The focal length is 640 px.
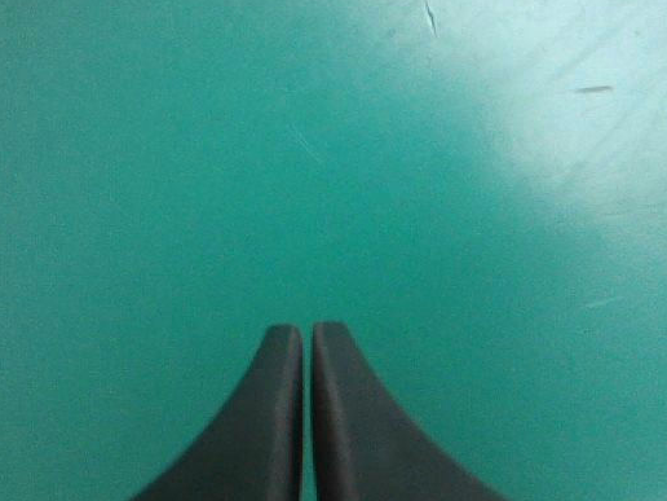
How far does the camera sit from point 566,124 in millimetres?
189

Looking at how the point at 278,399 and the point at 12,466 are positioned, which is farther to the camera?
the point at 12,466

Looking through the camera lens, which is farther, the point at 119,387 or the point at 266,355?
the point at 119,387

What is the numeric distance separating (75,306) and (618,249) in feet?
0.597

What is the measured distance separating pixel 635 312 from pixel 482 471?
0.231 feet

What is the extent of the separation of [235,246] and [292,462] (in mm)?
136

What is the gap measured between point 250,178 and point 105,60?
0.063 meters

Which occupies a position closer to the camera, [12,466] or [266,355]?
[266,355]

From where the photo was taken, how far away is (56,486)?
25.0 cm

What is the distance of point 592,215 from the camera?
0.194 metres

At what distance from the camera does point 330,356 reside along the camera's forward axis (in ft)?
0.336

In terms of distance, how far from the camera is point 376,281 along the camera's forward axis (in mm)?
210

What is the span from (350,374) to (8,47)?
184mm

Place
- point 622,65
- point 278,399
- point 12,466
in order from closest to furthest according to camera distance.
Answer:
point 278,399
point 622,65
point 12,466

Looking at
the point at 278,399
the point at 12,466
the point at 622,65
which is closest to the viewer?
the point at 278,399

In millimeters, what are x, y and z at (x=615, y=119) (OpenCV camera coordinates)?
(81, -38, 186)

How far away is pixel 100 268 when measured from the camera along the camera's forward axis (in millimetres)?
225

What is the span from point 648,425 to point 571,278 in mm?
51

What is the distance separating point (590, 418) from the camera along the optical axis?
209mm

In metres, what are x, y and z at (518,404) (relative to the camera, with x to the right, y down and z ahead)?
(0.058, 0.048, 0.211)

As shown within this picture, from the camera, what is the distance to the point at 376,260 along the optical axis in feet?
0.682

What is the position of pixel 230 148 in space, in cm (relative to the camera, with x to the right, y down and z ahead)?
(-3.4, -3.4, 20.7)

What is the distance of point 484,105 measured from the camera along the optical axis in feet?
0.627
